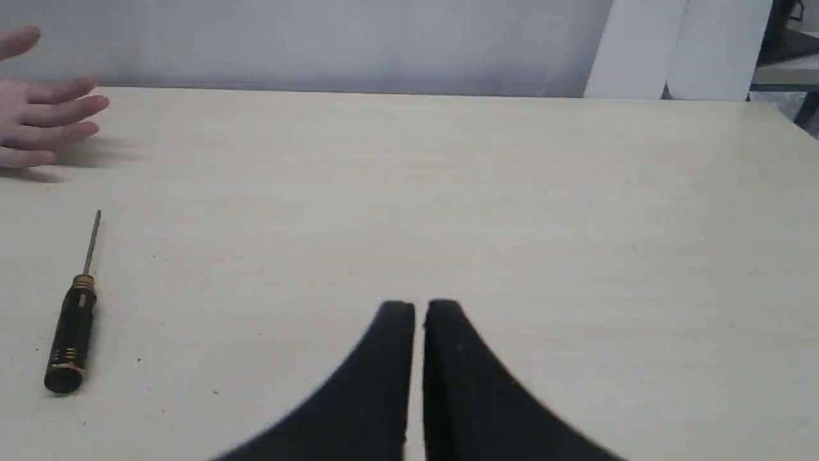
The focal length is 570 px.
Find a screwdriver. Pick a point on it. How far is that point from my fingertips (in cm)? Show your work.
Where the fingertips would meet: at (421, 341), depth ≈ 12.1 cm
Screwdriver: at (71, 332), depth ≈ 32.4 cm
Ahead = object depth − fingertip depth = 32.4 − 12.1 = 20.3 cm
Right of the fingertips ≈ -19.3 cm
Down from the fingertips ≈ 3.9 cm
Straight-line distance = √(ahead² + right² + down²) = √(20.3² + (-19.3)² + 3.9²) = 28.3 cm
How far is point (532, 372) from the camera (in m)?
0.339
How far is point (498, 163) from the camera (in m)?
0.549
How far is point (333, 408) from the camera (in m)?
0.074
